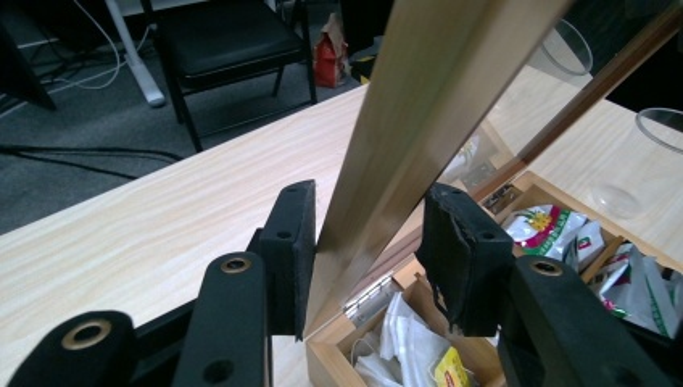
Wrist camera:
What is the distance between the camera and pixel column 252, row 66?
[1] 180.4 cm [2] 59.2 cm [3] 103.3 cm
[3]
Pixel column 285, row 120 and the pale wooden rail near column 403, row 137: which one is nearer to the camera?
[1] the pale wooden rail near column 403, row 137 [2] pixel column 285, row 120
[1]
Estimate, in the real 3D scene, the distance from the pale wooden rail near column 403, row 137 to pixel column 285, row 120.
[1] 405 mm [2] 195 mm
[1]
